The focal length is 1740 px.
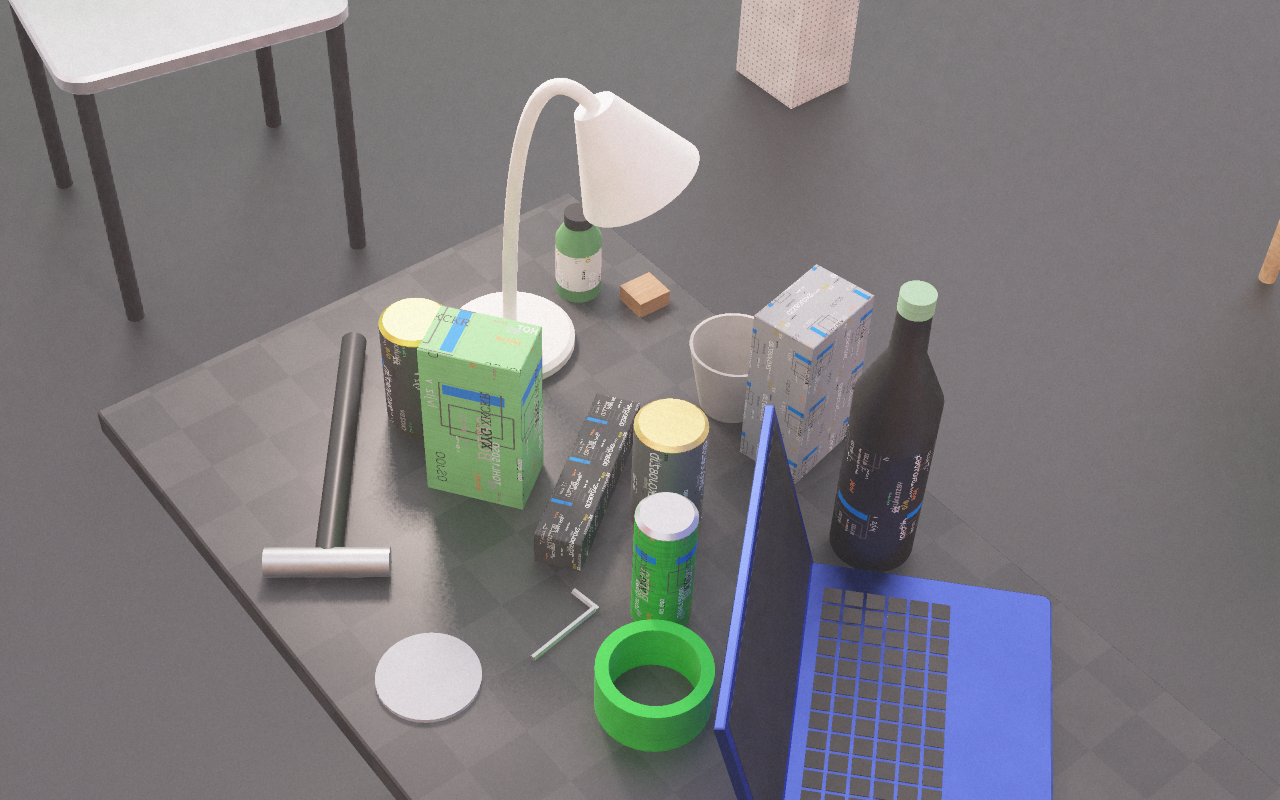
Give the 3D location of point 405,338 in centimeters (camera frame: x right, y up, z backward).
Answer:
(-21.3, 5.6, -157.9)

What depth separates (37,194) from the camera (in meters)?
2.96

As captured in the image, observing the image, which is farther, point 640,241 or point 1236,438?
point 640,241

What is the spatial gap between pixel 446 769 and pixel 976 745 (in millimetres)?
431

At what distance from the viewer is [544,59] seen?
3296 mm

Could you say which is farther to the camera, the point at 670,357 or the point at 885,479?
the point at 670,357

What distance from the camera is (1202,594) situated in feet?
7.96

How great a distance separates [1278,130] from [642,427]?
213.2cm

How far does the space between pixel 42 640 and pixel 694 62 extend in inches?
64.93

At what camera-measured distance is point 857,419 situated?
1.45m

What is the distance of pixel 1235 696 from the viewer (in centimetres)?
230.5

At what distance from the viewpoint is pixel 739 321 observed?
1.69 m

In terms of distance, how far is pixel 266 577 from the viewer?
5.000 ft

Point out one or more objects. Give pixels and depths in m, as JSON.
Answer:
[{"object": "hex key", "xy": [569, 627], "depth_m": 1.499}, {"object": "bottle", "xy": [578, 257], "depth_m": 1.759}]

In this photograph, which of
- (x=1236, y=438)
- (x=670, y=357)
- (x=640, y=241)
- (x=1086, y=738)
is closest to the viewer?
(x=1086, y=738)

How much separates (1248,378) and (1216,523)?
328 millimetres

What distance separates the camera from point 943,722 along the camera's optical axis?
4.702 ft

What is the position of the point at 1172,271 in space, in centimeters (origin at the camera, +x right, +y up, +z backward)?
(89.3, 21.5, -291.6)
